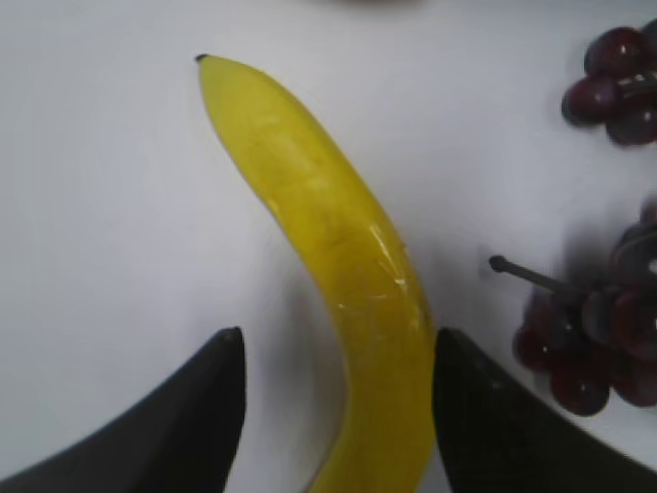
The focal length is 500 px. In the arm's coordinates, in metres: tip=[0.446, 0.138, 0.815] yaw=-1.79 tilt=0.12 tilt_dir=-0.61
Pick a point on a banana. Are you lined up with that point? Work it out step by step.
Banana: at (329, 236)
Where the gripper would land: (337, 337)
Gap right in the image ≈ -0.002 m
Gap up in the image ≈ 0.027 m
Image right, in the arm's axes = (cos(yaw), sin(yaw)) = (cos(-1.79), sin(-1.79)) = (-0.217, -0.976)
Image up, in the arm's axes = (-sin(yaw), cos(yaw)) = (0.976, -0.217)
Move = gap right · image right + gap up · image up = -0.002 · (-0.217, -0.976) + 0.027 · (0.976, -0.217) = (0.027, -0.004) m
Target = tip + move = (0.446, 0.138) + (0.027, -0.004) = (0.473, 0.134) m
Length of the move = √(0.027² + (-0.004)²) = 0.027 m
Lined up (within 0.02 m)? 0.027 ≥ 0.02, so no
